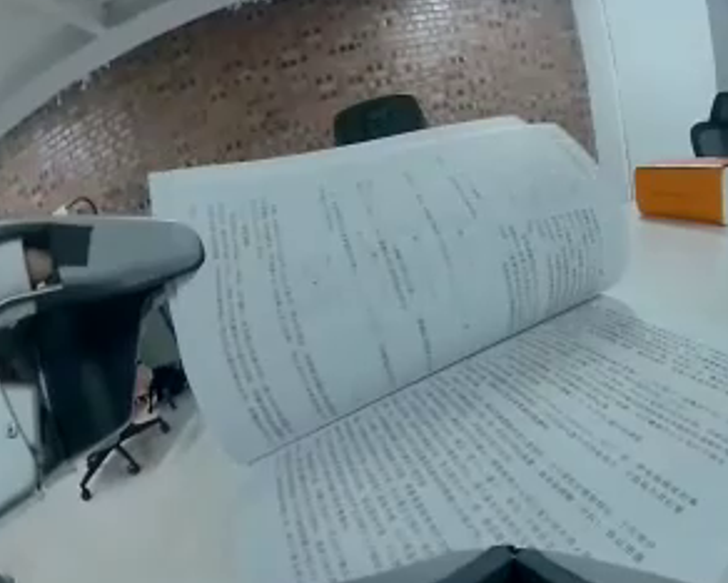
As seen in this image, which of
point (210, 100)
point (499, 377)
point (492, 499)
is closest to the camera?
point (492, 499)

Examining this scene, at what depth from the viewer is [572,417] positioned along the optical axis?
136 millimetres

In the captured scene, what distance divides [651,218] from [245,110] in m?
2.84

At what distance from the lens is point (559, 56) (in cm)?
252.6

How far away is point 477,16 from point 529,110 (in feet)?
2.69

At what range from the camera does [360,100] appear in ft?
8.82

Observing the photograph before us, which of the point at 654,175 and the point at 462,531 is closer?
the point at 462,531

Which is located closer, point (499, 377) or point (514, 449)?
point (514, 449)

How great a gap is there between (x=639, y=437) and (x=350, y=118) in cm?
131.1

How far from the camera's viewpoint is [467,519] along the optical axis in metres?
0.11

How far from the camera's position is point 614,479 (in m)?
0.10

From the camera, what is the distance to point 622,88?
7.029 feet

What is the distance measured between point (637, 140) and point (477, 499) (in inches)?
116.57

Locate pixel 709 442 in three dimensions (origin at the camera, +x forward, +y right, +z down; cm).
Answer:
(9.0, 12.3, 5.3)

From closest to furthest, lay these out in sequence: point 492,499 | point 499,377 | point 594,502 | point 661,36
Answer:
point 594,502, point 492,499, point 499,377, point 661,36

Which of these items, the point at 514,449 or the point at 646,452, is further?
the point at 514,449

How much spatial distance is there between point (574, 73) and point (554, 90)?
0.24m

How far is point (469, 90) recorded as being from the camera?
104.34 inches

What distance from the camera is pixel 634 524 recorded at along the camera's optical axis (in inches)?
3.11

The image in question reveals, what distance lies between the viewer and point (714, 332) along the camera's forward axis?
0.477 ft

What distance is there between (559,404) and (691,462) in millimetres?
66

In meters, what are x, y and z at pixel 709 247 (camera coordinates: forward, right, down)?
(0.258, 0.316, -0.058)

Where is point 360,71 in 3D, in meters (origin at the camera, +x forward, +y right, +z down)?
(2.640, -0.110, -1.543)
